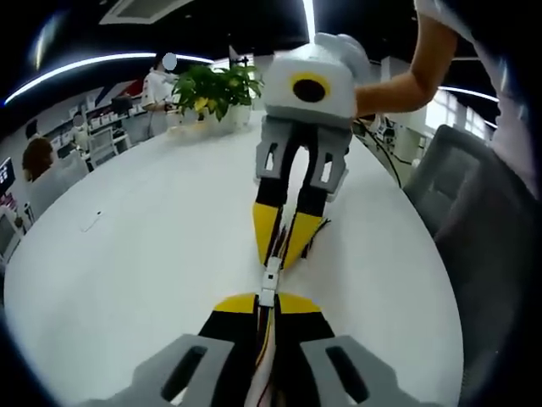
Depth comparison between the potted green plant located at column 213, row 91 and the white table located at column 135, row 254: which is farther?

The potted green plant

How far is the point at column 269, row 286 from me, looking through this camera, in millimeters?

124 millimeters

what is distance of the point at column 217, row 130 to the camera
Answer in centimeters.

61.7 centimeters

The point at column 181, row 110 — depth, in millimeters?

594 millimeters

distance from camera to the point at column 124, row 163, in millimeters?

514 millimeters

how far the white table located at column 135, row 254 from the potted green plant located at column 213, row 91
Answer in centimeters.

59.0 centimeters

